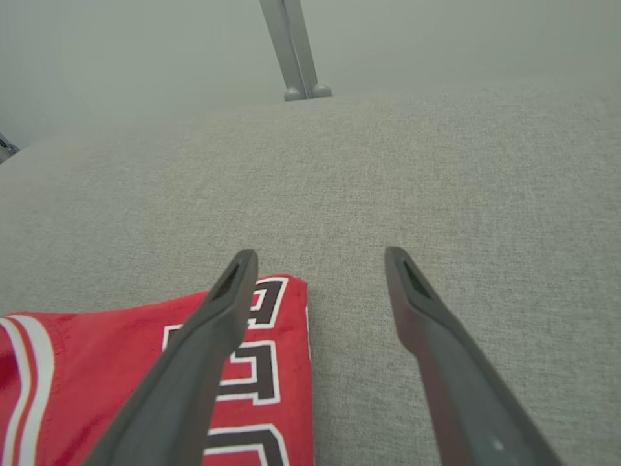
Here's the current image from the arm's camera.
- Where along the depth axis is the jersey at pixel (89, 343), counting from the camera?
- 0.173 m
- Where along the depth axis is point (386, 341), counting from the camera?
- 0.173 m
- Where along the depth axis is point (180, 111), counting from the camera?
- 0.818 m
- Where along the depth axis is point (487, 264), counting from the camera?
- 0.187 m
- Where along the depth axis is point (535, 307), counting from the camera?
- 0.166 m
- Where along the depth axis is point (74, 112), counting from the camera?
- 0.890 m
